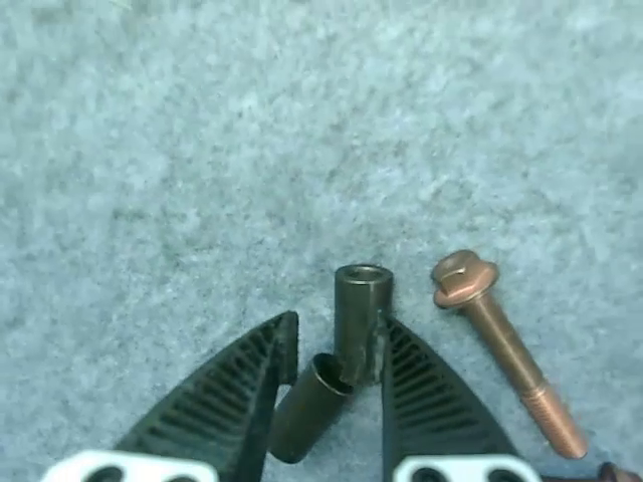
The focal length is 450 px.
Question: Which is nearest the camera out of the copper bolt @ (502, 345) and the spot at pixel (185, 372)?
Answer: the copper bolt @ (502, 345)

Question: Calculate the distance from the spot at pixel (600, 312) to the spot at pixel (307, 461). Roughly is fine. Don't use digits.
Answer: eleven centimetres

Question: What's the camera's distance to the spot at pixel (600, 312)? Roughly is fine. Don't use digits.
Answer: thirteen centimetres

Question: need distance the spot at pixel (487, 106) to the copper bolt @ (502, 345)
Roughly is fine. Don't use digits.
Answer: seven centimetres

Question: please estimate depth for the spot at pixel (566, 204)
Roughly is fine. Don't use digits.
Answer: thirteen centimetres

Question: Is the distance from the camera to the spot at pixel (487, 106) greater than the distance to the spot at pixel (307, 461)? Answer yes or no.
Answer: no

